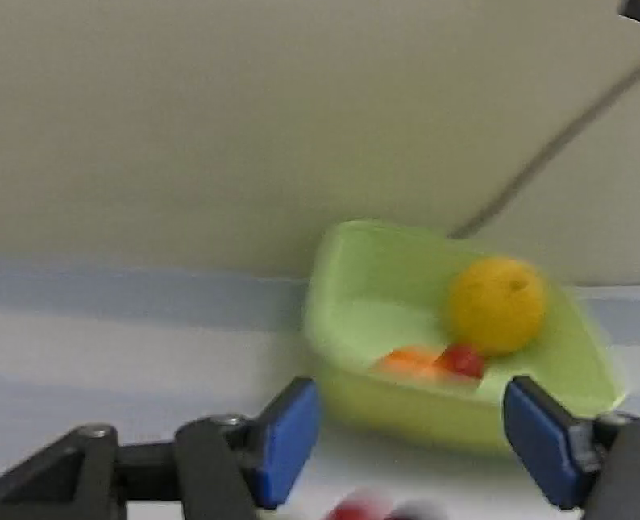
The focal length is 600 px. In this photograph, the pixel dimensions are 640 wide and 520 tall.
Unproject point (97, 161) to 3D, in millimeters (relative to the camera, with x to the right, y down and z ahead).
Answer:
(-137, -59, 347)

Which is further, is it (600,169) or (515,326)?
(600,169)

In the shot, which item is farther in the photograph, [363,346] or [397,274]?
[397,274]

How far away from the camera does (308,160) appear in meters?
0.385

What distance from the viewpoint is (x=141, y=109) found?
1.104 ft

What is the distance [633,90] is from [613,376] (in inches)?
9.68

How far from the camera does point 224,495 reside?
0.262 feet

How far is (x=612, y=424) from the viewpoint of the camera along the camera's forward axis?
0.098 m

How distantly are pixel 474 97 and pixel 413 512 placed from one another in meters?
0.272

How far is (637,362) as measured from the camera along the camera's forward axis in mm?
425

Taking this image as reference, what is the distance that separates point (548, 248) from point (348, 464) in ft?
0.970

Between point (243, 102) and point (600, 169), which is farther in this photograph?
point (600, 169)

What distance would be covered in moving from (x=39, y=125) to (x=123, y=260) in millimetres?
107

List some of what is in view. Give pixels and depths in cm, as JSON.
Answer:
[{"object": "red tomato", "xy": [461, 361], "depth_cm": 34.6}, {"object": "light green bowl", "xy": [410, 405], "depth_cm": 28.0}, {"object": "large yellow fruit", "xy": [497, 305], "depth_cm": 36.1}]

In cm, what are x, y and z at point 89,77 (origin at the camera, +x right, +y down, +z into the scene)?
(-13.5, -10.2, 31.6)

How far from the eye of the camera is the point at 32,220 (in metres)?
0.355

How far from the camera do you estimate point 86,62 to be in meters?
0.310

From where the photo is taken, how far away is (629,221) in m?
0.497
